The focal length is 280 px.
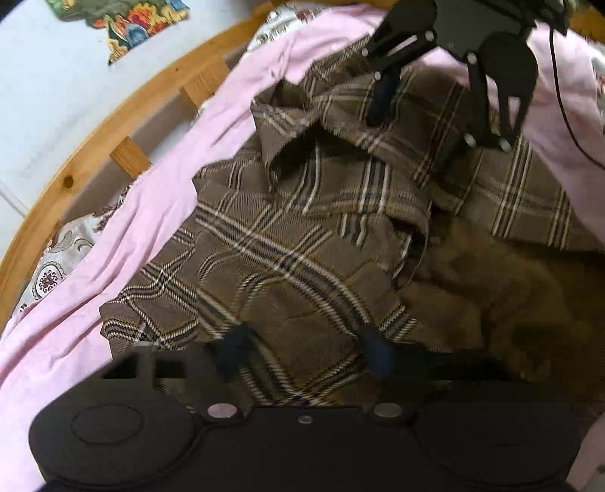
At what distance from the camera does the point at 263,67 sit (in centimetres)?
41.1

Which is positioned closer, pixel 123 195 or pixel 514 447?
pixel 514 447

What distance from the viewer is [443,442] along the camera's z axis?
4.7 centimetres

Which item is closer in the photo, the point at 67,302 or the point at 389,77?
the point at 389,77

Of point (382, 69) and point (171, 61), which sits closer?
point (382, 69)

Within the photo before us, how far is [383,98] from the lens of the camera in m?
0.22

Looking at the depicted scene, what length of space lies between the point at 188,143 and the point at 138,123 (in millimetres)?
111

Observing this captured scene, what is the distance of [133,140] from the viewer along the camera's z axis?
0.41 meters

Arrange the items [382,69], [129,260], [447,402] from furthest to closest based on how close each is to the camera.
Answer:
[129,260], [382,69], [447,402]

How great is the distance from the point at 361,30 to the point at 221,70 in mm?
298

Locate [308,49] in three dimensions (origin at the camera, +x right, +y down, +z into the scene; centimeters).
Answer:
(0.1, -36.3, 38.4)

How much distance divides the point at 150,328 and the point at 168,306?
0.081 feet

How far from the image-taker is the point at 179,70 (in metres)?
0.41

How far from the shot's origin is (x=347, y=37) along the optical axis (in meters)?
0.37

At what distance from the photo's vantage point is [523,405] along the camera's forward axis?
0.167ft

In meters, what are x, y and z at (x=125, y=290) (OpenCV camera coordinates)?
(-0.175, 0.027, 0.231)

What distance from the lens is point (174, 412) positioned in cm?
5.5

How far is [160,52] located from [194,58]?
9.6cm

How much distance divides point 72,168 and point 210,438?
48.8cm

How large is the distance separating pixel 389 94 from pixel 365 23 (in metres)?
0.34

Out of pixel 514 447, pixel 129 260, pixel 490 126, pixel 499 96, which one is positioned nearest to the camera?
pixel 514 447

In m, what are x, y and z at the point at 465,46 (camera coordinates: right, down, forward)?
(0.112, -0.153, 0.134)

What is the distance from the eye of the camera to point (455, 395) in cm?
6.1
